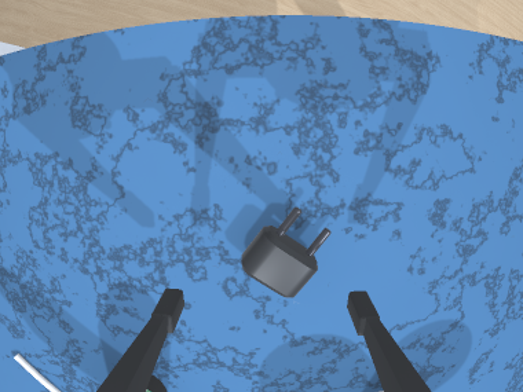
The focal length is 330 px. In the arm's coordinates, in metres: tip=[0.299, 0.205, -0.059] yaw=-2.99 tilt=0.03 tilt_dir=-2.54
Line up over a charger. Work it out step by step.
Charger: at (282, 257)
Going straight down, the gripper lands at: (264, 280)
Gap right in the picture ~ 0.009 m
Gap up in the picture ~ 0.012 m
Picture right, in the arm's axes = (cos(yaw), sin(yaw)) = (cos(-2.99), sin(-2.99)) = (-0.989, -0.151)
Picture up, in the arm's axes = (-sin(yaw), cos(yaw)) = (0.151, -0.989)
Move = gap right * picture right + gap up * picture up = 0.009 * (-0.989, -0.151) + 0.012 * (0.151, -0.989) = (-0.007, -0.013) m
New position = tip + move = (0.299, 0.205) + (-0.007, -0.013) = (0.292, 0.192) m
Distance to move = sqrt((-0.007)**2 + (-0.013)**2) = 0.015 m
Lined up already (within 0.02 m)? 0.015 < 0.02, so yes
